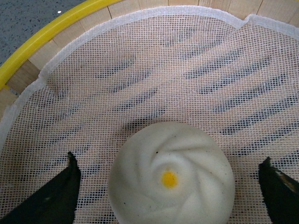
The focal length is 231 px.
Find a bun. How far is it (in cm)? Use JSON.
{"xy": [169, 189], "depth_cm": 8.6}
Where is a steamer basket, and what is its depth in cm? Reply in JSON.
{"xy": [26, 73], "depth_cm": 12.3}
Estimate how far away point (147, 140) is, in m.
0.10
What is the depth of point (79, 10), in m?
0.12
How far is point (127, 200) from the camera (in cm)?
9.1
